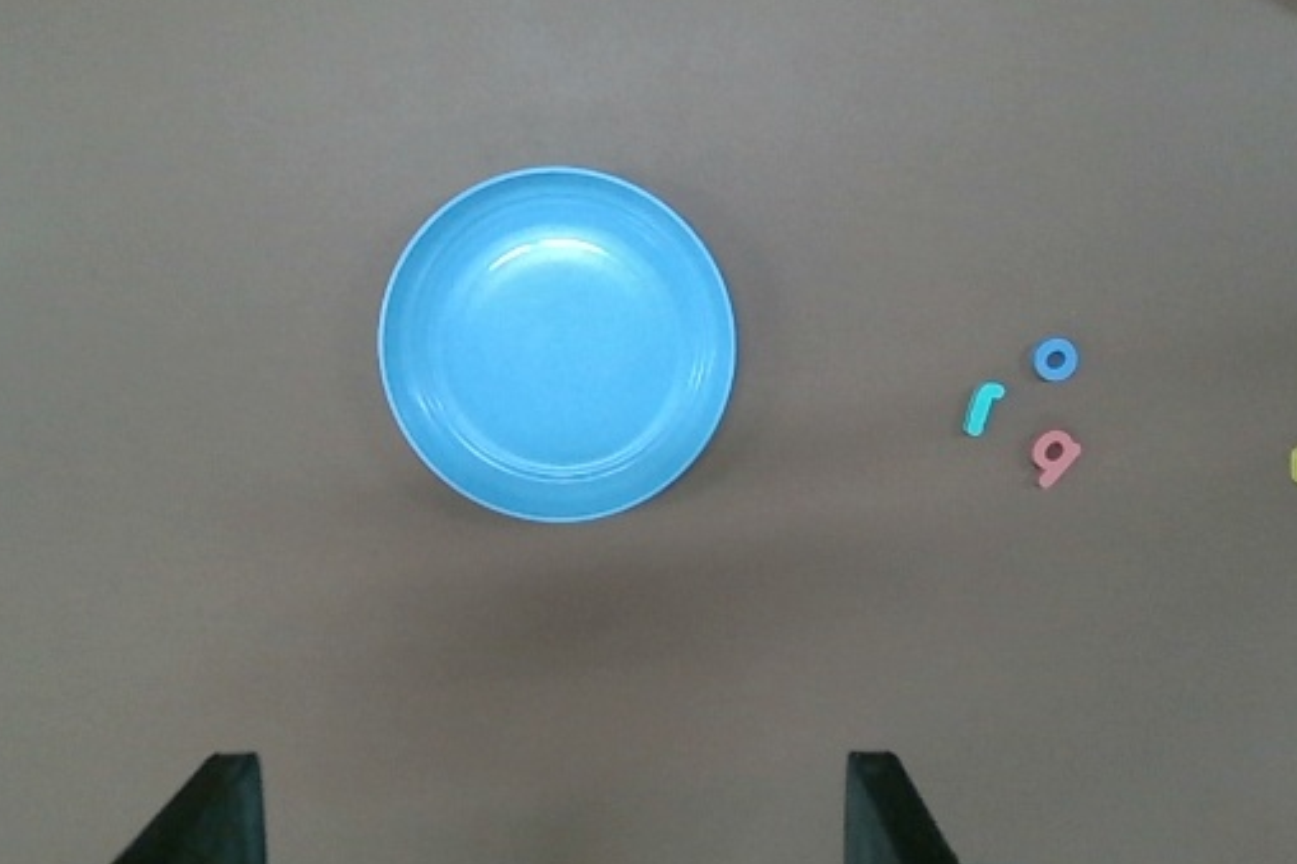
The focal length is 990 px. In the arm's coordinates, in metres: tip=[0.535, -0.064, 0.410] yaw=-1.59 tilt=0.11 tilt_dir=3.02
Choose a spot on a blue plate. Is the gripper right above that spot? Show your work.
Blue plate: at (556, 327)
Going straight down, the gripper lands at: (609, 371)
Gap right in the picture ≈ -0.029 m
Gap up in the picture ≈ 0.025 m
Picture right, in the arm's axes = (cos(yaw), sin(yaw)) = (cos(-1.59), sin(-1.59)) = (-0.019, -1.000)
Picture up, in the arm's axes = (-sin(yaw), cos(yaw)) = (1.000, -0.019)
Move = gap right · picture right + gap up · picture up = -0.029 · (-0.019, -1.000) + 0.025 · (1.000, -0.019) = (0.026, 0.029) m
Goal = tip + move = (0.535, -0.064) + (0.026, 0.029) = (0.561, -0.035) m
Length of the move = √(0.026² + 0.029²) = 0.039 m
Lined up (within 0.02 m)? 0.039 ≥ 0.02, so no
